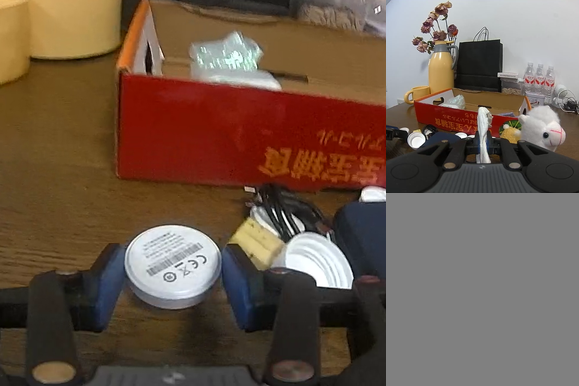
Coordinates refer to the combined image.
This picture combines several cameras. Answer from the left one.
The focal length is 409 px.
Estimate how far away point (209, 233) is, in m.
0.219
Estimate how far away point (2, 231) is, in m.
0.203
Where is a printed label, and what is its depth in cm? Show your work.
Location: (173, 272)
Opposite edges: (146, 265), (202, 244)
Size in the image = sqrt((202 - 146)**2 + (265 - 244)**2) = 60 px
Actual size ~ 2.2 cm
Depth = focal length * actual size / size in the image = 409 * 2.2 / 60 = 15.0 cm
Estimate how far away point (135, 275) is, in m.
0.139
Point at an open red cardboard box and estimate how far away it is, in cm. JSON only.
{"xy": [287, 138], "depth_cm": 23.4}
